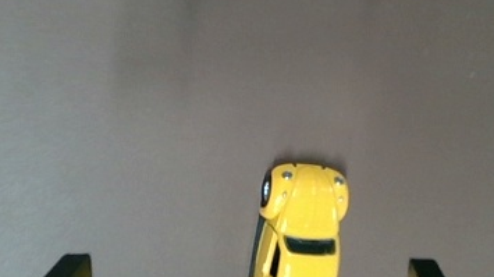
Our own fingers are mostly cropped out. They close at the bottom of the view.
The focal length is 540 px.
Query: How far laterally do the gripper fingers have to travel to be aligned with the yellow beetle car at [294, 262]? Use cm. Answer in JSON. Positive means left.
Result: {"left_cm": -1.4}
Query: tcp to the yellow beetle car at [294, 262] along the approach axis, how far
Use cm. Answer in JSON.
Result: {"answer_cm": 11.7}
